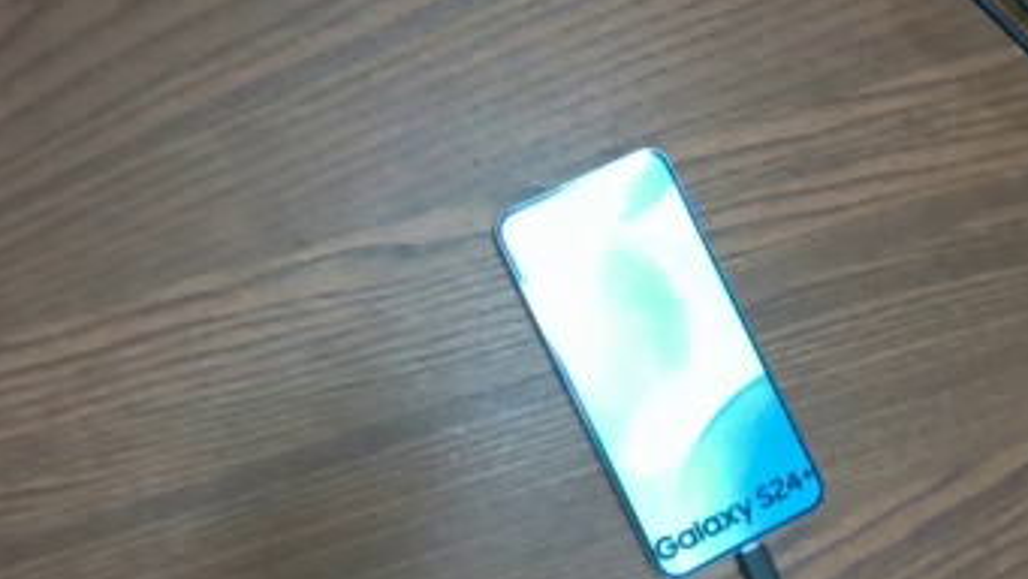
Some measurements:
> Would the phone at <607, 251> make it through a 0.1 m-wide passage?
yep
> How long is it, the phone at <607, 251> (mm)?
About 158 mm.
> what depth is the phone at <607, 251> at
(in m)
About 0.384 m.
